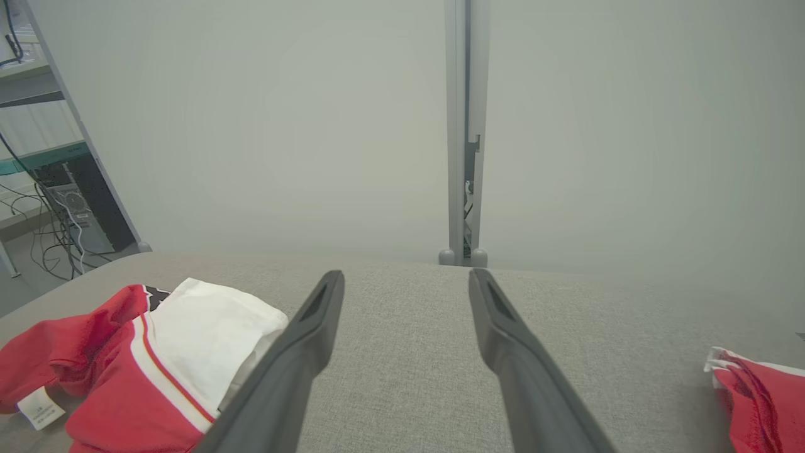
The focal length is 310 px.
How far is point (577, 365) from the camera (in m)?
0.275
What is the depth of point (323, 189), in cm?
74.3
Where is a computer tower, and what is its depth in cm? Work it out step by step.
Position in the image: (71, 178)
Edge pixels: (61, 161), (108, 252)
Span in pixels = sqrt((108 - 61)^2 + (252 - 161)^2) = 102 px
Physical span: about 42.3 cm
Distance from the camera = focal length * physical span / span in pixels = 310 * 42.3 / 102 = 128.6 cm
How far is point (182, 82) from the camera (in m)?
0.689
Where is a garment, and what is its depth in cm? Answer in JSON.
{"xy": [149, 354], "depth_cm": 23.4}
